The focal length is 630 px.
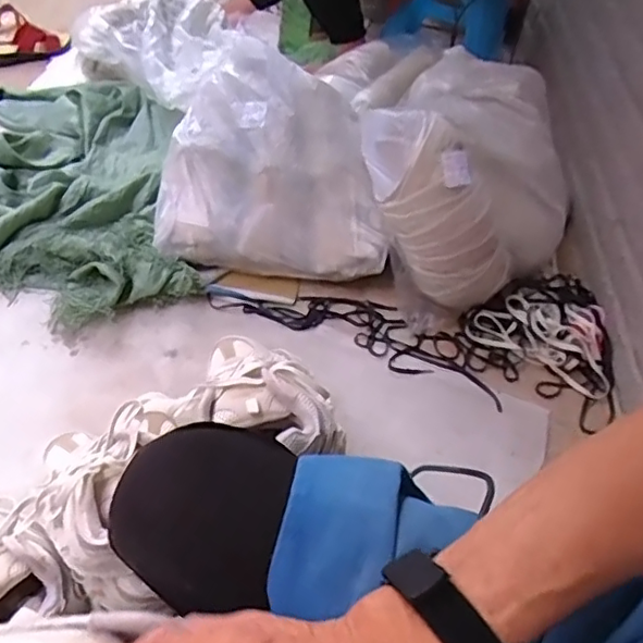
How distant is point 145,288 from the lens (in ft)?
3.437

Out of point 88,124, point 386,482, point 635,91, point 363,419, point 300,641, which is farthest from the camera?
point 88,124

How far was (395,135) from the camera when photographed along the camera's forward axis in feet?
3.519

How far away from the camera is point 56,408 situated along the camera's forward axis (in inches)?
35.55

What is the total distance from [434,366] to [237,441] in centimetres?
67.0

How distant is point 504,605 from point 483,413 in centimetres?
74.5

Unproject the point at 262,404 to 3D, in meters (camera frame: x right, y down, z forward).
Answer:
(-0.057, 0.079, 0.594)

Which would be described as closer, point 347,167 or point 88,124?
point 347,167

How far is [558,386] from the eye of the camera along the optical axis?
104.1 centimetres

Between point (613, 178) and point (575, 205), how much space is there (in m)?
0.134

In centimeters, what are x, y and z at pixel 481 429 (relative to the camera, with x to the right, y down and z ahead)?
(24.2, 16.5, 96.5)

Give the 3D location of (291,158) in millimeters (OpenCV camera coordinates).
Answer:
(-54, -283, 1097)

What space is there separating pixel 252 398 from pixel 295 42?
1.549 meters

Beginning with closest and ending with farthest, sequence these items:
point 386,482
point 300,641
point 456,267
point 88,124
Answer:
point 300,641 < point 386,482 < point 456,267 < point 88,124

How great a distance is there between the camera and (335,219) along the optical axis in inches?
44.19

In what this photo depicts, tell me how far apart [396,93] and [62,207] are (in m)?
0.763

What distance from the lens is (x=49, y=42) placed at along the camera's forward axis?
178.4 cm

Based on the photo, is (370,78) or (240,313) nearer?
(240,313)

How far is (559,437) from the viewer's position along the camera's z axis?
38.43 inches

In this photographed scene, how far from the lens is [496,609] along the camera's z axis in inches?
10.42

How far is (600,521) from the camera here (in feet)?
0.896

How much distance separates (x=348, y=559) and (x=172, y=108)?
1.406 metres

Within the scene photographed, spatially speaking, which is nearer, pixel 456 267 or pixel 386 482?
pixel 386 482
